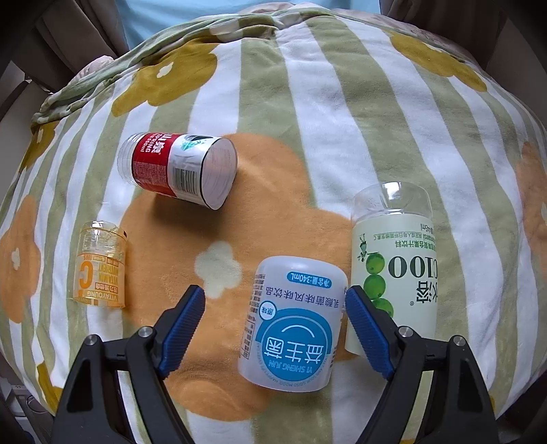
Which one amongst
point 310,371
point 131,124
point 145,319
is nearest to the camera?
point 310,371

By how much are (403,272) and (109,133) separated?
445mm

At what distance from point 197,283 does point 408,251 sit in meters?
0.167

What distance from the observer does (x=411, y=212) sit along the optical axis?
0.349 feet

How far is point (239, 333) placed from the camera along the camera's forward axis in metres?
0.155

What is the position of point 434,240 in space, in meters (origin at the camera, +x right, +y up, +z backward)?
(0.098, -0.005, -0.100)

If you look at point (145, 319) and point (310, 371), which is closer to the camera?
point (310, 371)

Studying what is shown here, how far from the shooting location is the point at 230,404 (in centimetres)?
13.8

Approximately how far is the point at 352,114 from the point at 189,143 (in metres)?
0.184

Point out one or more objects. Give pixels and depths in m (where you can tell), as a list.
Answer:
- small orange cup (99, 266): 0.142 m
- blue label (294, 324): 0.096 m
- green-label clear cup (393, 270)
- red-label cup (178, 169): 0.151 m
- flowered blanket (308, 113): 0.214 m

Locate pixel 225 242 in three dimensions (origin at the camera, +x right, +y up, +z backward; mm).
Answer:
(-42, -8, -184)

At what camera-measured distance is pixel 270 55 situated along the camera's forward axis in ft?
0.841

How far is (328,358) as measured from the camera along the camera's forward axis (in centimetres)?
9.6

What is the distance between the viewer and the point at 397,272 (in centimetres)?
9.9

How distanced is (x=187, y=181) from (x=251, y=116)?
5.12 inches

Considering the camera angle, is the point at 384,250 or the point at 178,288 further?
the point at 178,288

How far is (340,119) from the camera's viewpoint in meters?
0.206

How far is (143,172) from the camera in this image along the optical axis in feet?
0.532
